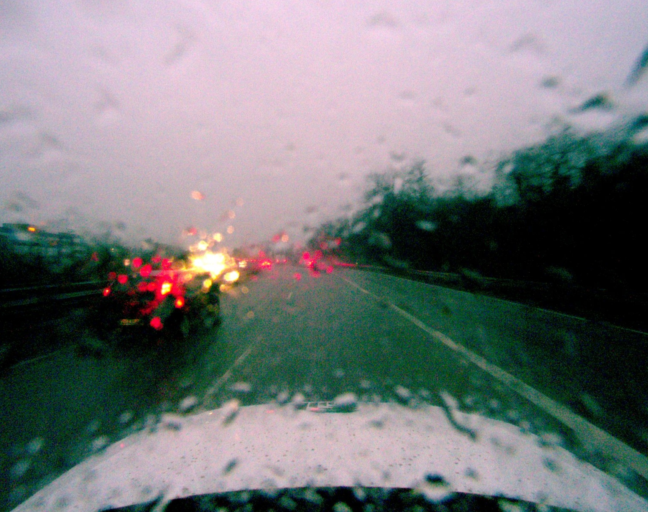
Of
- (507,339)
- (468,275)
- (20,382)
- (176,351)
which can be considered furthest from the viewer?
(468,275)

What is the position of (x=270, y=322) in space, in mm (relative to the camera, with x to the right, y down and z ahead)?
(-1374, 1674, 9510)

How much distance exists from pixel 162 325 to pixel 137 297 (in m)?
0.66

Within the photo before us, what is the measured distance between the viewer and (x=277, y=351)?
6.51 metres

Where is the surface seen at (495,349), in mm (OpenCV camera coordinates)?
(2911, 1571, 6290)

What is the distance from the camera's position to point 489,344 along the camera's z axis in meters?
6.59

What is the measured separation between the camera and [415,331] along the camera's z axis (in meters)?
7.97

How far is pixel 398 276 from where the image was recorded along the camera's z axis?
33706 mm

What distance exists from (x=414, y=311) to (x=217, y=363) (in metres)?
6.57

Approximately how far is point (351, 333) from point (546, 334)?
3.99m

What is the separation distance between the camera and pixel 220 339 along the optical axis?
25.0ft

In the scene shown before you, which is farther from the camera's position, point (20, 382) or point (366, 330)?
point (366, 330)

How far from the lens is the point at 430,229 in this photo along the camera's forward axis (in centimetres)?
3457

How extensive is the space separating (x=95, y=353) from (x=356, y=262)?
184ft

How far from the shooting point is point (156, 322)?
6239 millimetres

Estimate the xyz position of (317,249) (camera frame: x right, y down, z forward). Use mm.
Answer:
(-1332, -1223, 74290)

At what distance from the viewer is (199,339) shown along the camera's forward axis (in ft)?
24.7

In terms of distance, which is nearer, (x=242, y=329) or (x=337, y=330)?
(x=337, y=330)

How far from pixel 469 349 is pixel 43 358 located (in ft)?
22.1

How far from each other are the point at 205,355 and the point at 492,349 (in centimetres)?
488

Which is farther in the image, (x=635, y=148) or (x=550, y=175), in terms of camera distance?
(x=550, y=175)

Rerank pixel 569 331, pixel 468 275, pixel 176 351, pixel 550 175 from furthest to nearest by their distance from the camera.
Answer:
pixel 550 175
pixel 468 275
pixel 569 331
pixel 176 351

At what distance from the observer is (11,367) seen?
17.2 feet
